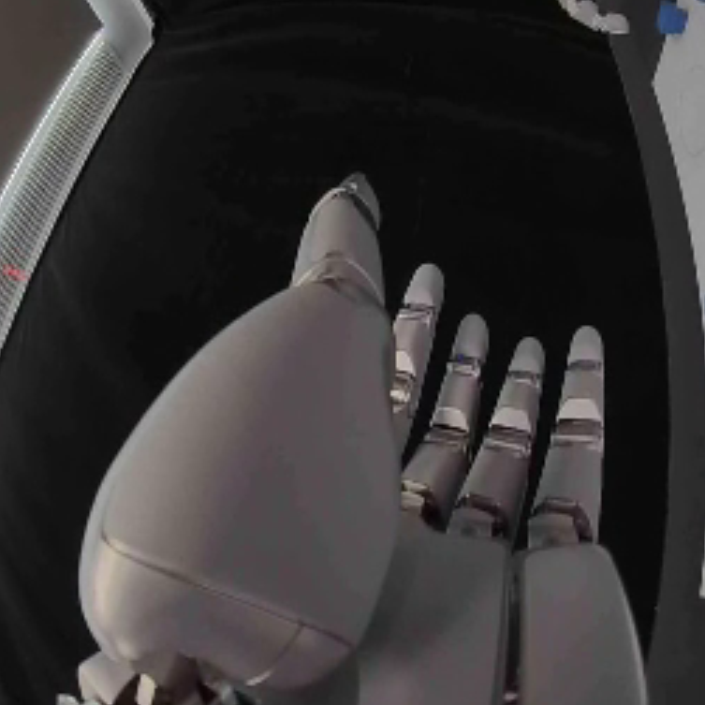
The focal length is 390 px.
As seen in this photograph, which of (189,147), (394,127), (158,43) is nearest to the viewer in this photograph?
(394,127)

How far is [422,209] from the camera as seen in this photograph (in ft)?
2.012

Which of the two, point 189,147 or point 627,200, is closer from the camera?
point 627,200

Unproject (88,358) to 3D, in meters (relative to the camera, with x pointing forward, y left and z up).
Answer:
(0.759, 0.612, -0.029)

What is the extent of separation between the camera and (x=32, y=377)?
81.0 centimetres

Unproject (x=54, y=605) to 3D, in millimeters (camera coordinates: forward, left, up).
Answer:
(622, 628, -480)

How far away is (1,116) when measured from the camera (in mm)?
796

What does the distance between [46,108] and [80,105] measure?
12.6 centimetres

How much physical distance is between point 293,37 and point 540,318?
0.805m

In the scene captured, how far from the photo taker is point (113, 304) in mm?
777

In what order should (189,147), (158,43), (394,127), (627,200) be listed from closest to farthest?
(627,200)
(394,127)
(189,147)
(158,43)

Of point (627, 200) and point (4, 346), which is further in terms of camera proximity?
point (4, 346)

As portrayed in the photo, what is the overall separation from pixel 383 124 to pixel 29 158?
1.151m

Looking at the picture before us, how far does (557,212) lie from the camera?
1.788 feet

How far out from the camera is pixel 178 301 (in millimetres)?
719

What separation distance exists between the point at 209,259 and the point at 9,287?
811 mm

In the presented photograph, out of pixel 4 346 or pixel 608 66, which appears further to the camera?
pixel 4 346

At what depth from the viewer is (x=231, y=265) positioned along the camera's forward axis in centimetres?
70.0

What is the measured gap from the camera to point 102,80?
1034mm

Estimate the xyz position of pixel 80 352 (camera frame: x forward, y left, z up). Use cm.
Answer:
(77.3, 65.1, -2.0)

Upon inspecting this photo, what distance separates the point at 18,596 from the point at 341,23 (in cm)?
141.4

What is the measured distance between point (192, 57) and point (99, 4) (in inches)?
21.50

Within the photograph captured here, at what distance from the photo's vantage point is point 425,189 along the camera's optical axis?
0.620m
